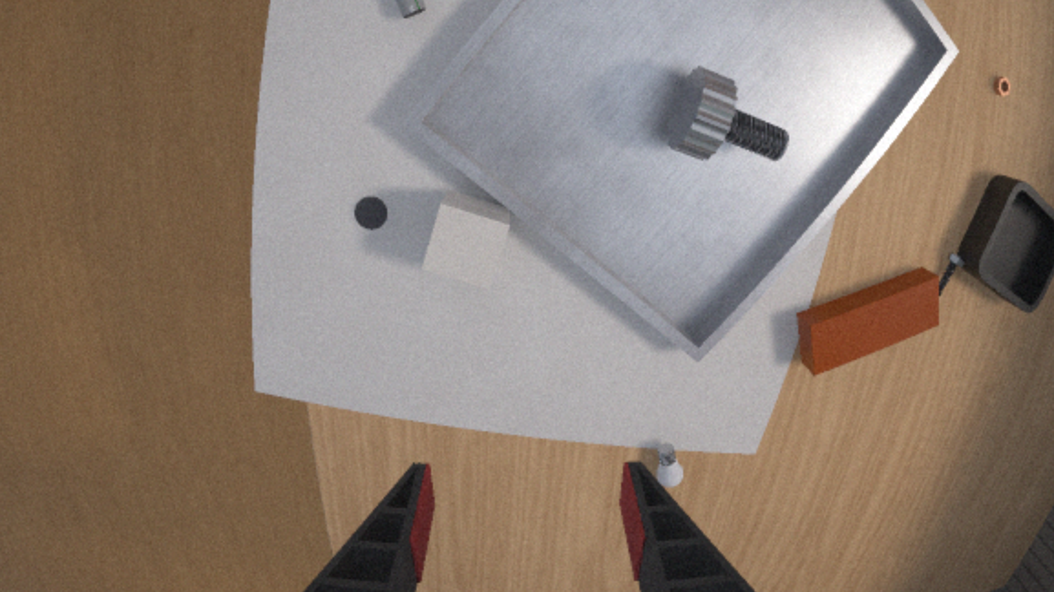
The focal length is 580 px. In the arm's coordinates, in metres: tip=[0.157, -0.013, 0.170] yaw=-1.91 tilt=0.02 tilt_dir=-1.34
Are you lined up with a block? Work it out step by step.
Block: pixel (466, 240)
Where the gripper would land: (519, 274)
Offset right in the picture: about -0.027 m
Offset up in the picture: about 0.033 m
Picture right, in the arm's axes = (cos(yaw), sin(yaw)) = (cos(-1.91), sin(-1.91)) = (-0.333, -0.943)
Picture up, in the arm's axes = (-sin(yaw), cos(yaw)) = (0.943, -0.333)
Move = offset right * picture right + offset up * picture up = -0.027 * (-0.333, -0.943) + 0.033 * (0.943, -0.333) = (0.040, 0.014) m
New position = tip + move = (0.157, -0.013) + (0.040, 0.014) = (0.197, 0.001) m
Distance to move = sqrt(0.040^2 + 0.014^2) = 0.042 m
Lined up (within 0.02 m)? 0.042 >= 0.02, so no
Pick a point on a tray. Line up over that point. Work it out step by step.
Tray: pixel (627, 44)
Where the gripper would land: (519, 274)
Offset right in the picture: about 0.061 m
Offset up in the picture: about 0.136 m
Picture right, in the arm's axes = (cos(yaw), sin(yaw)) = (cos(-1.91), sin(-1.91)) = (-0.333, -0.943)
Picture up, in the arm's axes = (-sin(yaw), cos(yaw)) = (0.943, -0.333)
Move = offset right * picture right + offset up * picture up = 0.061 * (-0.333, -0.943) + 0.136 * (0.943, -0.333) = (0.108, -0.103) m
New position = tip + move = (0.157, -0.013) + (0.108, -0.103) = (0.265, -0.116) m
Distance to move = sqrt(0.108^2 + (-0.103)^2) = 0.149 m
Lined up before moving (within 0.02 m)? 0.149 >= 0.02, so no
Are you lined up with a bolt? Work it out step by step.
Bolt: pixel (711, 117)
Where the gripper would land: (519, 274)
Offset right in the picture: about 0.097 m
Offset up in the picture: about 0.099 m
Picture right, in the arm's axes = (cos(yaw), sin(yaw)) = (cos(-1.91), sin(-1.91)) = (-0.333, -0.943)
Picture up, in the arm's axes = (-sin(yaw), cos(yaw)) = (0.943, -0.333)
Move = offset right * picture right + offset up * picture up = 0.097 * (-0.333, -0.943) + 0.099 * (0.943, -0.333) = (0.061, -0.124) m
New position = tip + move = (0.157, -0.013) + (0.061, -0.124) = (0.218, -0.137) m
Distance to move = sqrt(0.061^2 + (-0.124)^2) = 0.138 m
Lined up (within 0.02 m)? 0.138 >= 0.02, so no
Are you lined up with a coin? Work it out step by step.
Coin: pixel (371, 212)
Where the gripper would land: (519, 274)
Offset right in the picture: about -0.087 m
Offset up in the picture: about 0.040 m
Picture right, in the arm's axes = (cos(yaw), sin(yaw)) = (cos(-1.91), sin(-1.91)) = (-0.333, -0.943)
Picture up, in the arm's axes = (-sin(yaw), cos(yaw)) = (0.943, -0.333)
Move = offset right * picture right + offset up * picture up = -0.087 * (-0.333, -0.943) + 0.040 * (0.943, -0.333) = (0.067, 0.069) m
New position = tip + move = (0.157, -0.013) + (0.067, 0.069) = (0.224, 0.056) m
Distance to move = sqrt(0.067^2 + 0.069^2) = 0.096 m
Lined up (within 0.02 m)? 0.096 >= 0.02, so no
